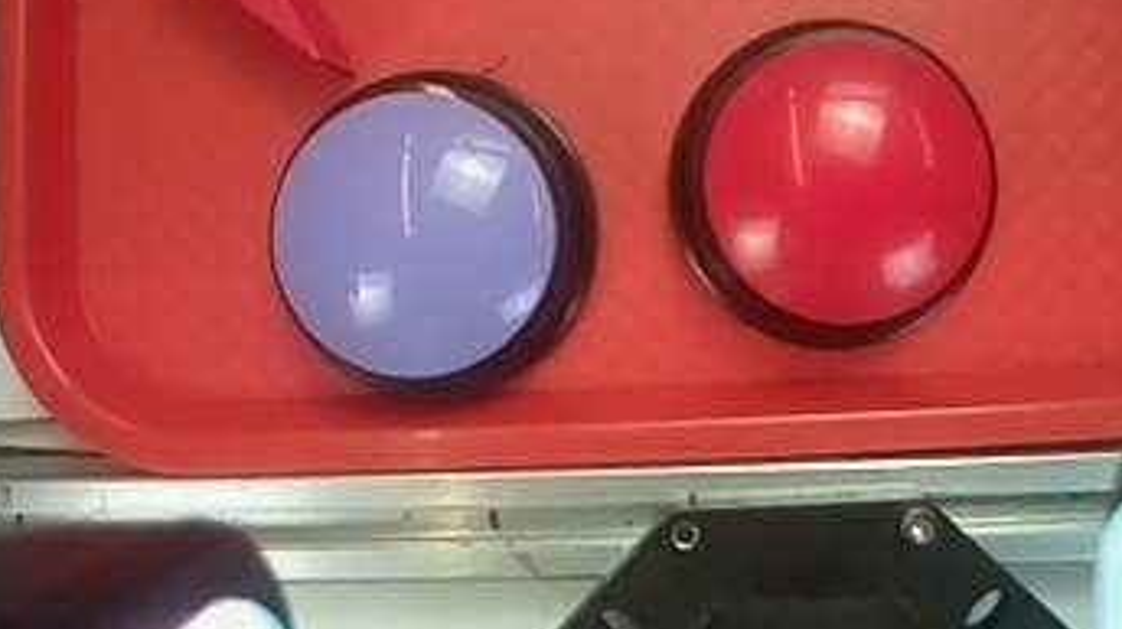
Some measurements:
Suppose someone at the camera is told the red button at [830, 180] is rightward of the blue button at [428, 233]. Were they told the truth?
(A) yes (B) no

A

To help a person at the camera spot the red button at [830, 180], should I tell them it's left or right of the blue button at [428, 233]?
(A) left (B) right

B

